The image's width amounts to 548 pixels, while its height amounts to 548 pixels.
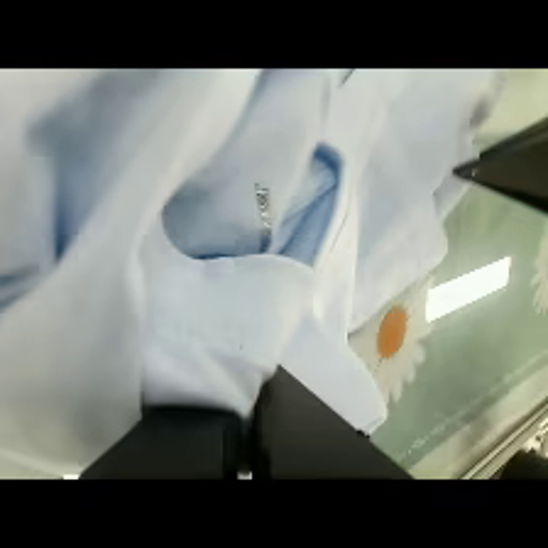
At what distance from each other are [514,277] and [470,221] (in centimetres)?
12.8

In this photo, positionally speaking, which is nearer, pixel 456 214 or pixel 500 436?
pixel 456 214

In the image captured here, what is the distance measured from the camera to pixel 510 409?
2.119 ft

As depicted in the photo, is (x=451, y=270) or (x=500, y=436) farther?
(x=500, y=436)

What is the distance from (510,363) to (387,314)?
0.266 meters

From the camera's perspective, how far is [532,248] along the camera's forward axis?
22.97 inches

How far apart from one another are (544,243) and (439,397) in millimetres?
216

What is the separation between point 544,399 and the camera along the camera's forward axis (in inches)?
28.45

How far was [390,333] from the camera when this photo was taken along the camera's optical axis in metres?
0.429

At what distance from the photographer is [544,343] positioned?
675mm

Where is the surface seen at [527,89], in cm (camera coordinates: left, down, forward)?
(-22.5, -16.1, 48.6)

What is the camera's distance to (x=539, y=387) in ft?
2.302

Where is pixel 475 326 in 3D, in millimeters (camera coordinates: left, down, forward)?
(-200, 39, 532)

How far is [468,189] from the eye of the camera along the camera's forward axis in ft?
1.511

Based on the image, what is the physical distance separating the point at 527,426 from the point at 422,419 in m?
0.259

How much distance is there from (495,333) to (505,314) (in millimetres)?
23

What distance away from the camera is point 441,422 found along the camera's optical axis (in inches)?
20.71

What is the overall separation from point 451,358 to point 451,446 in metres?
0.099

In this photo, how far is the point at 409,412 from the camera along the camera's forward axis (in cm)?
47.8

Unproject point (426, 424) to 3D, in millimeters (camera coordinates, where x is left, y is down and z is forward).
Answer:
(-148, 122, 506)
